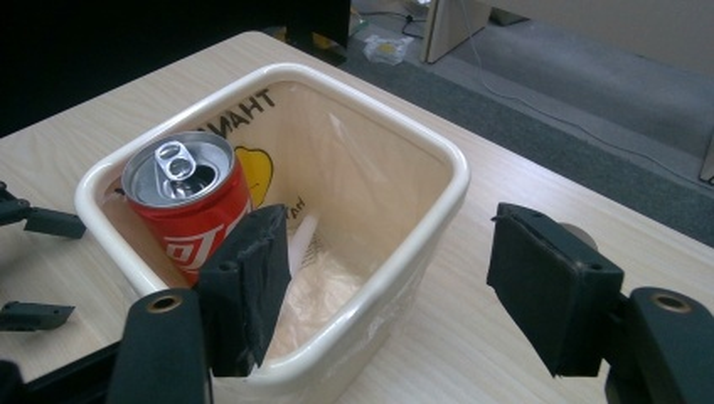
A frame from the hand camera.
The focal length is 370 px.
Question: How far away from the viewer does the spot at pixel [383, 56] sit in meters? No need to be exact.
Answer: 1.7 m

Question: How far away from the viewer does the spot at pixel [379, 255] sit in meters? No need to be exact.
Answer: 0.3 m

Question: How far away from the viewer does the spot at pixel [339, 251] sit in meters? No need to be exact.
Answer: 0.3 m

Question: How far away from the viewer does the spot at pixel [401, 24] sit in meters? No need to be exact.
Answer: 2.0 m

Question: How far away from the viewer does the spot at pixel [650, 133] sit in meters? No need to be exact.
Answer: 1.5 m

